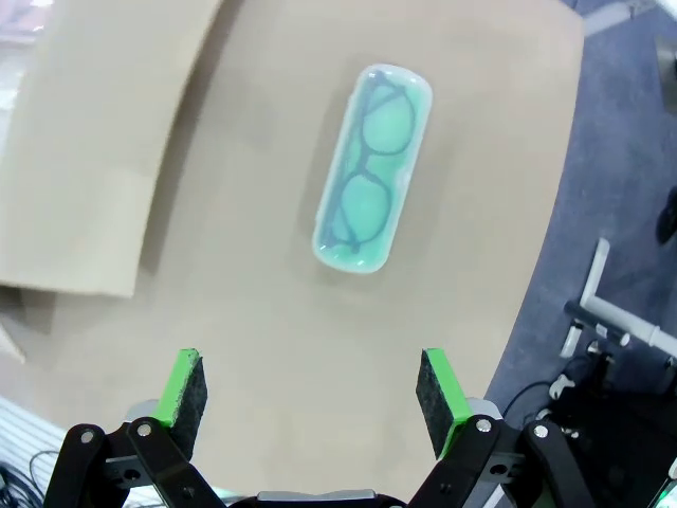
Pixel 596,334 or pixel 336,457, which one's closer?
pixel 336,457
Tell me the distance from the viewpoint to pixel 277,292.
about 32 centimetres
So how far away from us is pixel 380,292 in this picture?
about 33 centimetres
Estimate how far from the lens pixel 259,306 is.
about 32 centimetres
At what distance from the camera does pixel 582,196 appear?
about 124 centimetres
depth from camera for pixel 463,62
about 29 centimetres
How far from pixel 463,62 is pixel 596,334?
about 154 centimetres
